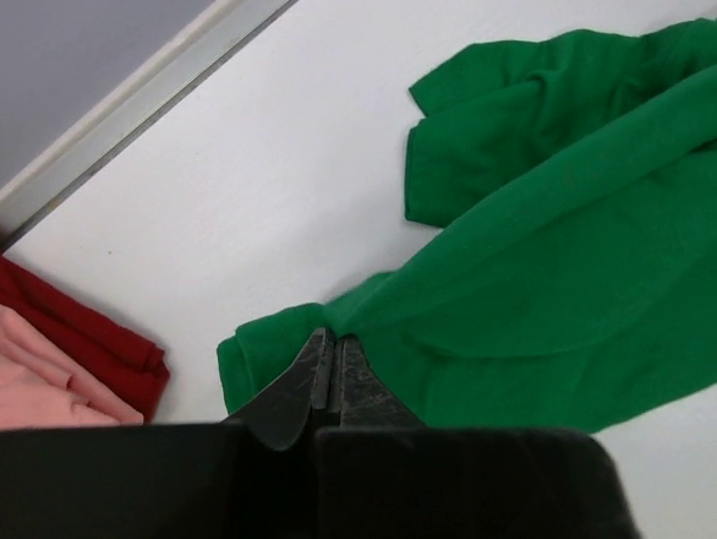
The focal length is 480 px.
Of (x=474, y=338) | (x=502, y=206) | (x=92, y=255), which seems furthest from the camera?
(x=92, y=255)

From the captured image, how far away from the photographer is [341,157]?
1.014 ft

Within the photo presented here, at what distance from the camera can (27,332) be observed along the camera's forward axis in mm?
295

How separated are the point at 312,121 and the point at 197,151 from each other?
0.080 m

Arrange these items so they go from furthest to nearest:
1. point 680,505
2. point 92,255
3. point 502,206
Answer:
1. point 92,255
2. point 680,505
3. point 502,206

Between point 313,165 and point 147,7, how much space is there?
0.473 feet

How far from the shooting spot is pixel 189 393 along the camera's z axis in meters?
0.315

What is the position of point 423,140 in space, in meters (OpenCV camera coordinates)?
(0.040, -0.078, 0.293)

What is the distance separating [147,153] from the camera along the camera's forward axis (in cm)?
32.6

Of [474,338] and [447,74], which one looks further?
[447,74]

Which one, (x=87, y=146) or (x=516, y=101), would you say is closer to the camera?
(x=516, y=101)

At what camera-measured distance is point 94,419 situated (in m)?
0.267

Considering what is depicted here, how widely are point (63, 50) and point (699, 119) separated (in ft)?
1.167

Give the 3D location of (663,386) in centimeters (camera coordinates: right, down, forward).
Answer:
(17.3, 6.6, 26.7)

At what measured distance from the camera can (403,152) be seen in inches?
11.97

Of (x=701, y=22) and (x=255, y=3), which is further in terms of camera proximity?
(x=255, y=3)

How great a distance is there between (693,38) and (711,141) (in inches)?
2.40

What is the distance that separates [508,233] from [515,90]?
0.123 meters

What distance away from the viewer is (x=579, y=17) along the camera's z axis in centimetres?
29.5

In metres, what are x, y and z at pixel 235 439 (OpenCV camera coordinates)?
(-0.010, 0.014, 0.039)

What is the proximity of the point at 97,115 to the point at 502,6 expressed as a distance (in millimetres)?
283

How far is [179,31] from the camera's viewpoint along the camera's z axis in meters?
0.331

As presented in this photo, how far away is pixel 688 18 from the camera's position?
0.287m
